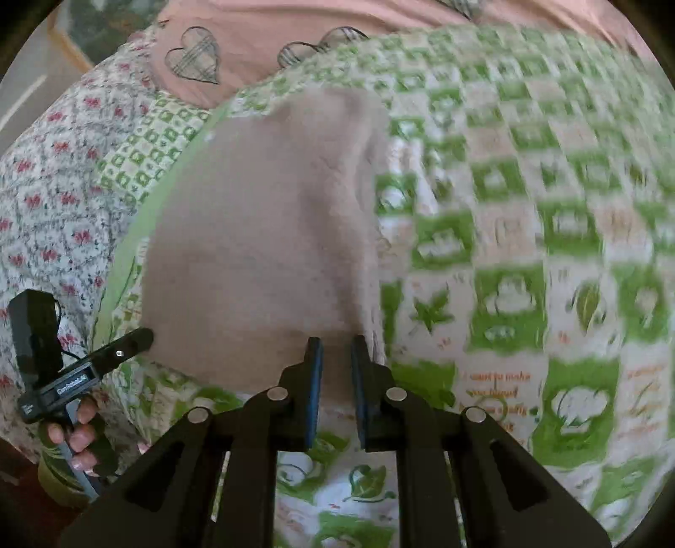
- the surface at <206, 209> z-depth: 18 cm
- more distant: the surface at <179, 282> or the surface at <127, 205>: the surface at <127, 205>
- farther from camera (the surface at <260, 362> vs the surface at <485, 143>): the surface at <485, 143>
- the surface at <187, 147> distance from the surface at <179, 282>: 58 cm
- the surface at <187, 147> observed depth: 54 cm
- measured depth of the surface at <374, 340>: 12 cm
